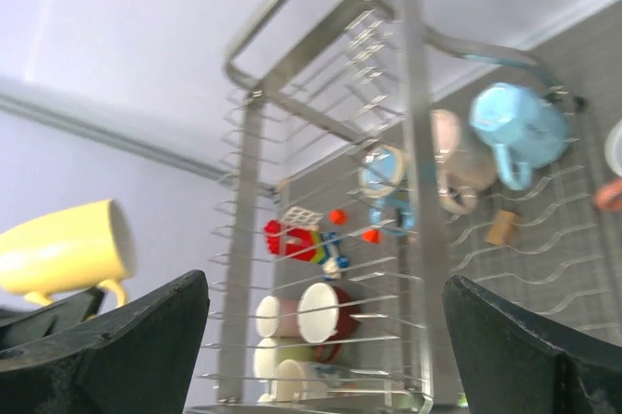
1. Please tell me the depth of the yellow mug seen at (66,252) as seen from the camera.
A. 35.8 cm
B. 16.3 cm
A.
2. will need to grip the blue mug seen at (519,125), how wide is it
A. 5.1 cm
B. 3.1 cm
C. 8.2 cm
C.
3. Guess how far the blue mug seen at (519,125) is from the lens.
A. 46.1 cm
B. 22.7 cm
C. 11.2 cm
A.
